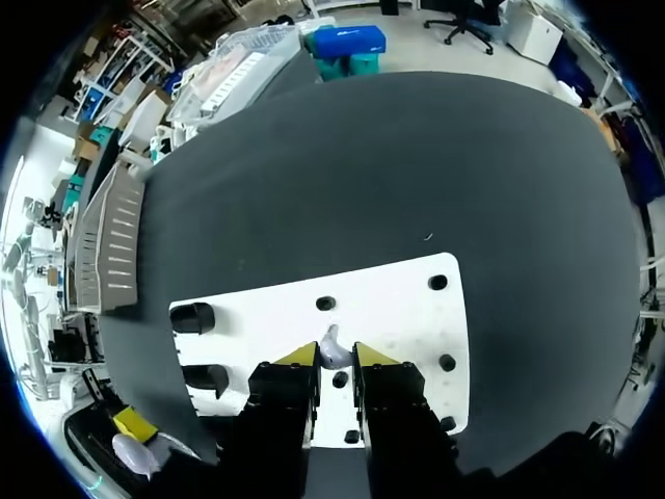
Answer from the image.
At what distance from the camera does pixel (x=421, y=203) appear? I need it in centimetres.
Its depth is about 16.0 centimetres.
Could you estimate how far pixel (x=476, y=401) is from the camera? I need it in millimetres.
131 millimetres from the camera.
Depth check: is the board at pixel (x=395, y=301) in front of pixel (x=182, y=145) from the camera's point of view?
yes
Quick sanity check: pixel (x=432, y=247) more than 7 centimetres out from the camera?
yes
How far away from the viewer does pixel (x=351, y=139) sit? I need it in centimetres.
Roughly 17.9 centimetres from the viewpoint.
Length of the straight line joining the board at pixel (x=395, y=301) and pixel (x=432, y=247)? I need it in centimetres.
It's about 5.0 centimetres.
